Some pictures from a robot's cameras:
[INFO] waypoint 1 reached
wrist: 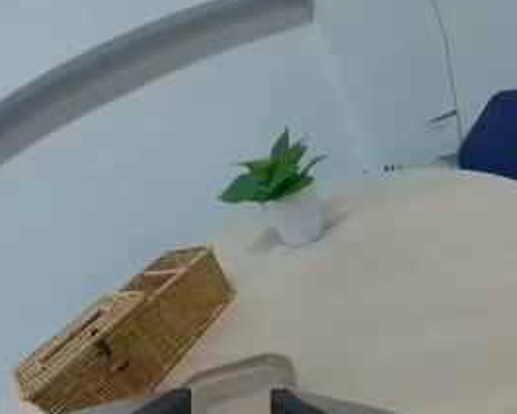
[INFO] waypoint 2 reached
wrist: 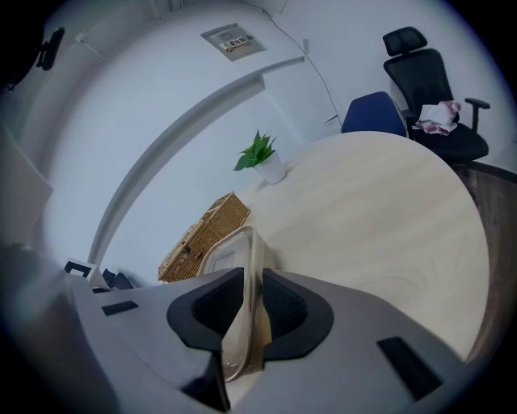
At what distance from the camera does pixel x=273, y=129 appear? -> 1043mm
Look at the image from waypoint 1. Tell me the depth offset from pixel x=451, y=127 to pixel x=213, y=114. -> -219mm
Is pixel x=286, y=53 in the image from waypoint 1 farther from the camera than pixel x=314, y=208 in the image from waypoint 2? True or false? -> true
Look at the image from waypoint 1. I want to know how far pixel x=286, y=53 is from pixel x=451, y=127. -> 893mm
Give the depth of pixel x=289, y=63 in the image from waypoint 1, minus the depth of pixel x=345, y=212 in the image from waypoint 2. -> 1040mm
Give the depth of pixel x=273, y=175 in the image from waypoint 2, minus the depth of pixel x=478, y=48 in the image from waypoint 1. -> -720mm
